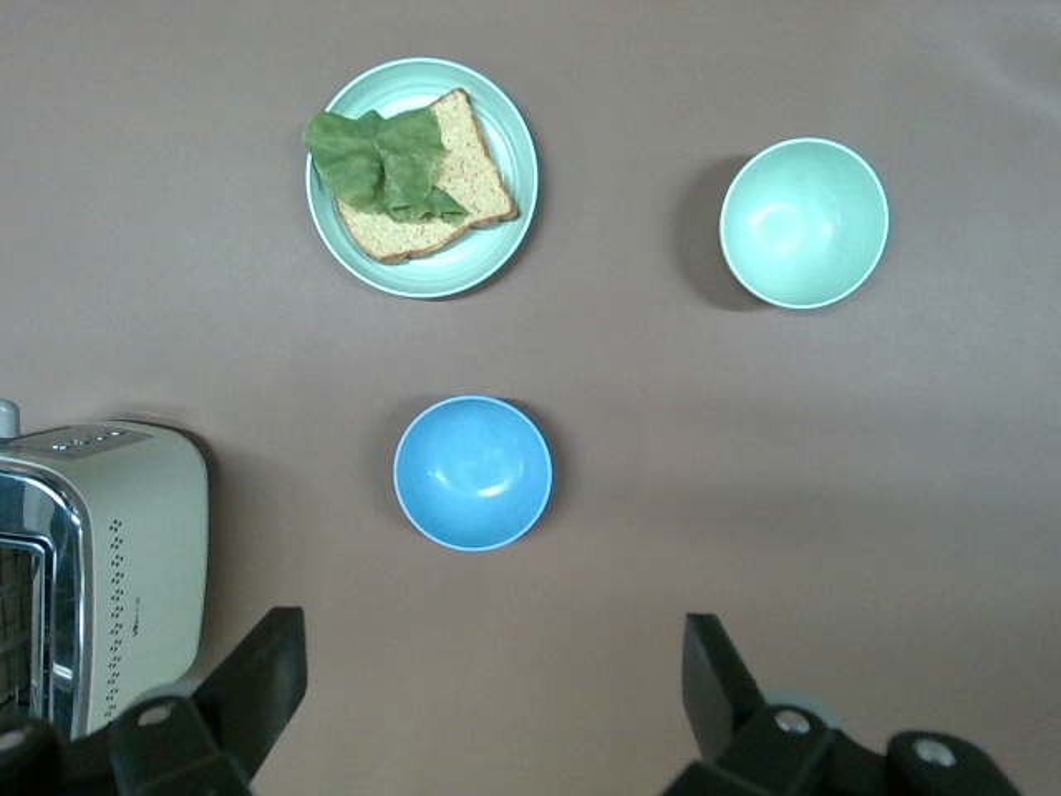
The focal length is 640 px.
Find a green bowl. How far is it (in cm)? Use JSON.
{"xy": [804, 208], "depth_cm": 55.2}
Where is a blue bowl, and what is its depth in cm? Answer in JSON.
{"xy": [473, 465], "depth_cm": 59.0}
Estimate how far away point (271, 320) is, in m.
0.588
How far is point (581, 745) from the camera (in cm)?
62.3
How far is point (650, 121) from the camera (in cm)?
55.8
